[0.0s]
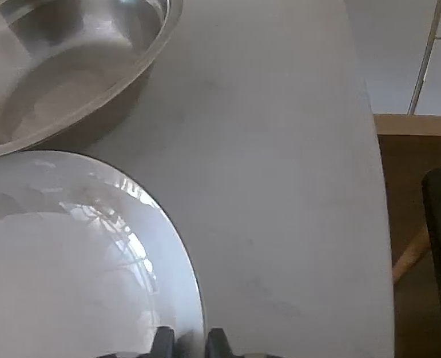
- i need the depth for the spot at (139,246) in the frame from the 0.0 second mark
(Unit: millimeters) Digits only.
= 166
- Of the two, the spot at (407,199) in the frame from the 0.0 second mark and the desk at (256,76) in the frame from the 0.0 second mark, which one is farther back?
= spot at (407,199) in the frame from the 0.0 second mark
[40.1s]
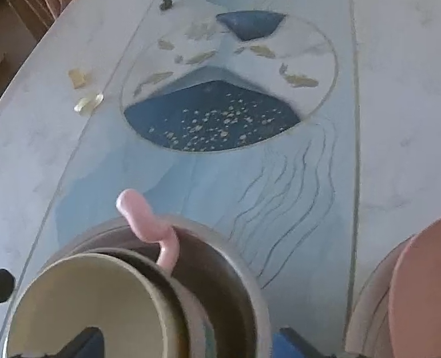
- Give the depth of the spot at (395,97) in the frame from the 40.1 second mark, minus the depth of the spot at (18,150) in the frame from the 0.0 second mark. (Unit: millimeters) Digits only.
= 210
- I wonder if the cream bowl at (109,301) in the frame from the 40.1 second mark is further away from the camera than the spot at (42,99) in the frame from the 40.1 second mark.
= No
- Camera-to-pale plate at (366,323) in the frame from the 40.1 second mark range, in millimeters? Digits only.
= 246
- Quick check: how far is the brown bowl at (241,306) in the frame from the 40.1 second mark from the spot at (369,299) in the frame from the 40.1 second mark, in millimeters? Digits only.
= 83
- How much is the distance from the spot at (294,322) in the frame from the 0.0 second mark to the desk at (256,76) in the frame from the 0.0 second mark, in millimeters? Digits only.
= 158
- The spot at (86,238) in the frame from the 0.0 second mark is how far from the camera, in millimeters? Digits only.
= 178
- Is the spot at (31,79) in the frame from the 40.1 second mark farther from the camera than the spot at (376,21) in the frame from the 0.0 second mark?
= No
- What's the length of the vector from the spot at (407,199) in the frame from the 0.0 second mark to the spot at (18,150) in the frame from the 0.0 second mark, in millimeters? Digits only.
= 1042
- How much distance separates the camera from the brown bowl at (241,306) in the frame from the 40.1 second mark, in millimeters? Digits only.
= 259
